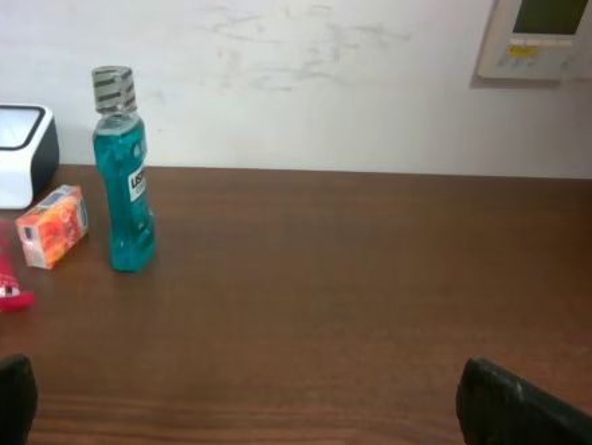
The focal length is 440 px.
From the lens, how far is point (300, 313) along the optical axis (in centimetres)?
37.0

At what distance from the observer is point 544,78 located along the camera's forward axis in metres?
0.614

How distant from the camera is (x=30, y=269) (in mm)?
378

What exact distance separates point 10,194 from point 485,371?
1.679 feet

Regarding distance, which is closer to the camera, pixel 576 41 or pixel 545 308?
pixel 545 308

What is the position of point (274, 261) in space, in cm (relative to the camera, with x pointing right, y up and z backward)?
(-2.2, -3.8, -43.2)

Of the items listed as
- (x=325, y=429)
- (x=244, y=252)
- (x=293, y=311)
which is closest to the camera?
(x=325, y=429)

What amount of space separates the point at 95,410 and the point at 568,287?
0.433 metres

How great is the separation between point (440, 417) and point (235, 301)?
0.573 feet

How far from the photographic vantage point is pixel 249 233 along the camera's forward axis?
1.552ft

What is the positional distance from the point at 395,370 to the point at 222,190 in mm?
324

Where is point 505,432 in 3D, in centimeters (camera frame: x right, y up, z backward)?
(3.8, -3.8, -8.4)

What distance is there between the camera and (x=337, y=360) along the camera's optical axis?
32.8cm

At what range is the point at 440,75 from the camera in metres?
0.596

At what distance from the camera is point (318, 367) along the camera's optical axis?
321 millimetres

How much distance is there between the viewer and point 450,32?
56.8 cm

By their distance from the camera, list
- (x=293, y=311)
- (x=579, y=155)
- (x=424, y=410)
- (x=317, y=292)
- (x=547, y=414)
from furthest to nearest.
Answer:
(x=579, y=155) > (x=317, y=292) > (x=293, y=311) > (x=424, y=410) > (x=547, y=414)

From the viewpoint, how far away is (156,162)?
0.607m

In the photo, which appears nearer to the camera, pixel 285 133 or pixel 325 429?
pixel 325 429

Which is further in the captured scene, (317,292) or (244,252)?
(244,252)

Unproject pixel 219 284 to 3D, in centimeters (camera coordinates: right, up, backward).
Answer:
(-7.0, -5.6, -39.2)

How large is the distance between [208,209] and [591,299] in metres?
0.395

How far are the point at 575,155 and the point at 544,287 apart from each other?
0.338 m
